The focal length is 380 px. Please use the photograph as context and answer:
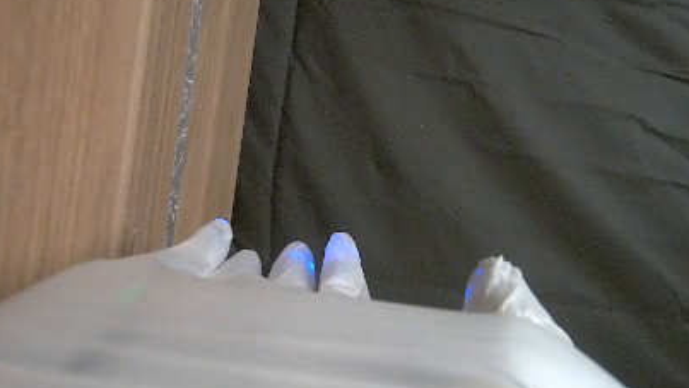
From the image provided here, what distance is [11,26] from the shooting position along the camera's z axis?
0.107m

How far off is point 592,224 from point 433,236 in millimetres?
253

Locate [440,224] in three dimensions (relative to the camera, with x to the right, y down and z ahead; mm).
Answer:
(138, 44, 565)

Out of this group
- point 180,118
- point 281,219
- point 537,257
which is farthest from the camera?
point 537,257

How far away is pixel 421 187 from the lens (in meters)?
0.564

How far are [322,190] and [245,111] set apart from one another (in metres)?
0.148

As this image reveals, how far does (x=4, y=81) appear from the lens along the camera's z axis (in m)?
0.106

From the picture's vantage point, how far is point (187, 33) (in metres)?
0.259

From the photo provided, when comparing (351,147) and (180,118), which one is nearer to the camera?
(180,118)

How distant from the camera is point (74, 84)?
0.140 metres

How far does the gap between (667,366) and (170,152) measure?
772 millimetres

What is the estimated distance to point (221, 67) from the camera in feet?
1.189

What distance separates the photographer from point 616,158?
0.622 m

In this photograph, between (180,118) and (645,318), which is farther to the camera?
(645,318)

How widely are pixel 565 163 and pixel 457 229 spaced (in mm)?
194

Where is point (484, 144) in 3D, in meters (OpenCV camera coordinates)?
(0.205, -0.065, 0.585)

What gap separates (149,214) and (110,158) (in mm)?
62

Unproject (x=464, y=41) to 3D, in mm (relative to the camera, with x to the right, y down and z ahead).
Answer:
(173, -204, 591)

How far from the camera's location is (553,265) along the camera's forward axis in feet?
1.941

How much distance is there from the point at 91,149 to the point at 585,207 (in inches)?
25.78

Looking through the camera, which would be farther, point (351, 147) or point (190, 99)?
point (351, 147)

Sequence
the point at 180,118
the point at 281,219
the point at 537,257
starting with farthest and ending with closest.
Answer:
the point at 537,257
the point at 281,219
the point at 180,118

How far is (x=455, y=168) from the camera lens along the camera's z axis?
575mm
